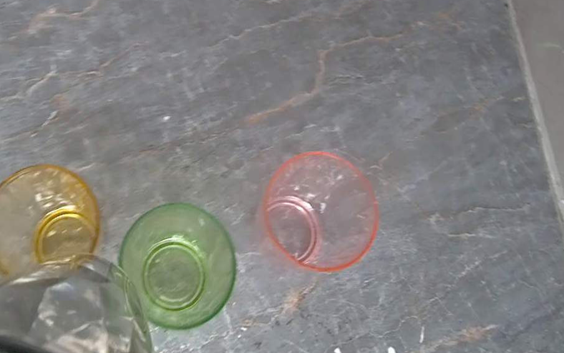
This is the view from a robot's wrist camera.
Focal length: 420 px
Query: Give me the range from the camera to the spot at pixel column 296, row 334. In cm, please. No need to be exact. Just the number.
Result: 38
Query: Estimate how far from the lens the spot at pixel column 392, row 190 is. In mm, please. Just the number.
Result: 447
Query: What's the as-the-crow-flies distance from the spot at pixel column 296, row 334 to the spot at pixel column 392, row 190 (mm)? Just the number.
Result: 163
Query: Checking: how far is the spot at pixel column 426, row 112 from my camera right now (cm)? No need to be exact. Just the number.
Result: 48
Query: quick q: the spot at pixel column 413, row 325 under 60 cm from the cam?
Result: Yes
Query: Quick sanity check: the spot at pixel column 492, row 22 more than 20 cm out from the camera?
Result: Yes
